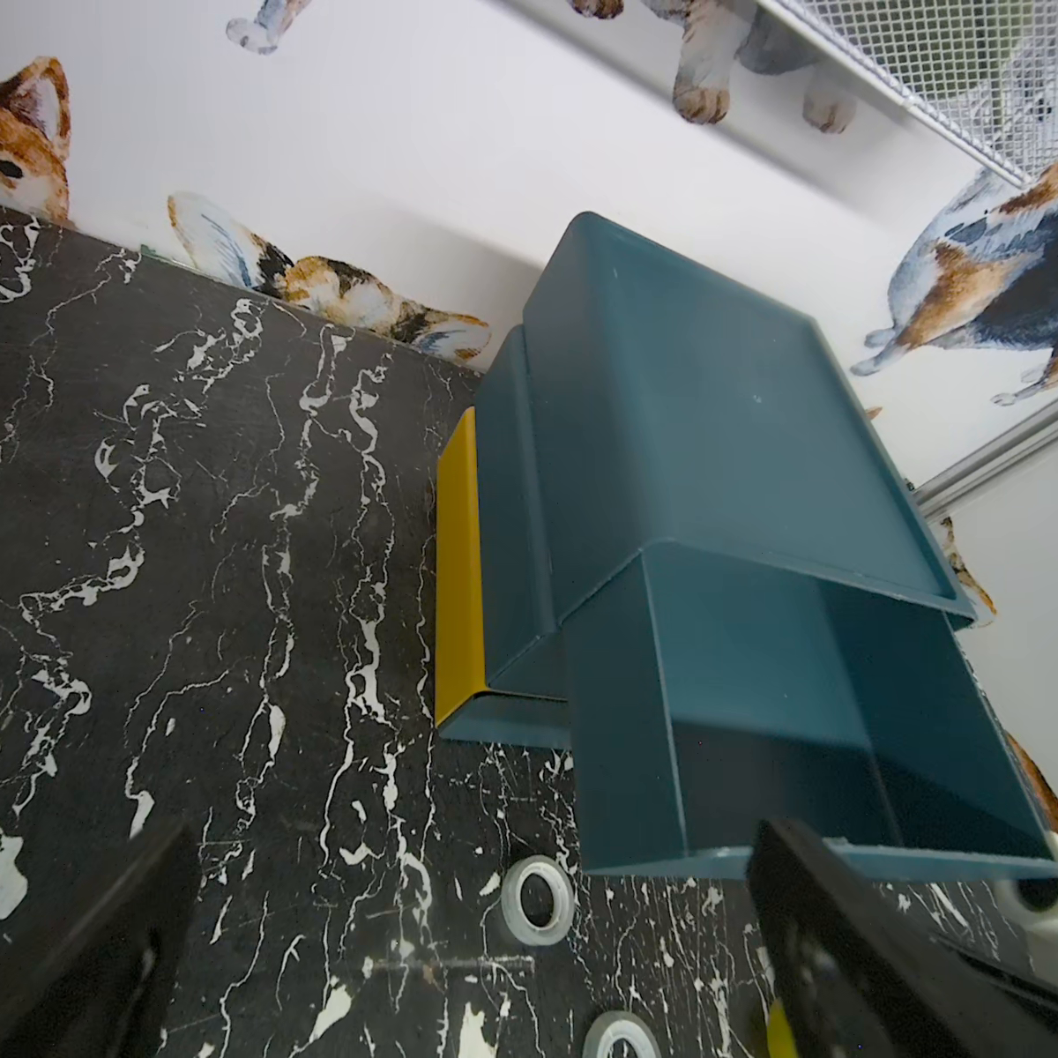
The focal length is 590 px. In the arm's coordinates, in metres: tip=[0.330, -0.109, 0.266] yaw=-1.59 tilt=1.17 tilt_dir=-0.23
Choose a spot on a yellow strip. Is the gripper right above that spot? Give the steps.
Yellow strip: at (458, 677)
Going straight down, the gripper lands at: (248, 950)
Gap right in the image ≈ 0.085 m
Gap up in the image ≈ 0.124 m
Image right, in the arm's axes = (cos(yaw), sin(yaw)) = (cos(-1.59), sin(-1.59)) = (-0.019, -1.000)
Image up, in the arm's axes = (-sin(yaw), cos(yaw)) = (1.000, -0.019)
Move = gap right × image right + gap up × image up = 0.085 × (-0.019, -1.000) + 0.124 × (1.000, -0.019) = (0.122, -0.087) m
Target = tip + move = (0.330, -0.109) + (0.122, -0.087) = (0.452, -0.196) m
Distance to move = √(0.122² + (-0.087)²) = 0.150 m
Lined up (within 0.02 m)? 0.150 ≥ 0.02, so no
